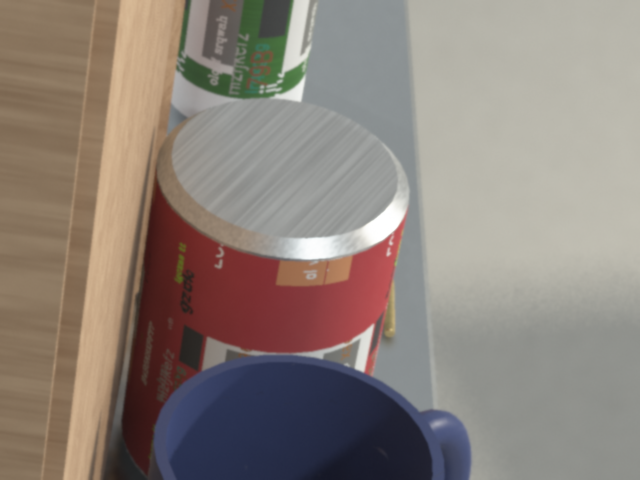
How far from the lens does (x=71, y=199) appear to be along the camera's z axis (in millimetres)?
474

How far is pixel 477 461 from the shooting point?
212.2 cm

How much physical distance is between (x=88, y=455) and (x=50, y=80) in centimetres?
21.0

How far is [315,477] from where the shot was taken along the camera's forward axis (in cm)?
73.6

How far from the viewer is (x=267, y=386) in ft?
2.350

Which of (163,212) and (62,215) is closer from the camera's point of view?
(62,215)

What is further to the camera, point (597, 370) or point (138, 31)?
point (597, 370)

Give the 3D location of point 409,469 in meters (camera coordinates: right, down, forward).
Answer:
(0.023, 0.060, 0.709)

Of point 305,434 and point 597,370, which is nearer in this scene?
point 305,434

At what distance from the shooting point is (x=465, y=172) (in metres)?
2.413

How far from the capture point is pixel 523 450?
84.24 inches

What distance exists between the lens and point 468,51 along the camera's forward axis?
2.562 meters

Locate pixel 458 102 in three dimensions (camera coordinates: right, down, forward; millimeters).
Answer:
(127, -126, 2495)

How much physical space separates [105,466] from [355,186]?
0.126m

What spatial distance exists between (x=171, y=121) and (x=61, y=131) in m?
0.515

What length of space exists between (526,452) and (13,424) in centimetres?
165.1

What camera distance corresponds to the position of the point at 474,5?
262.5 cm
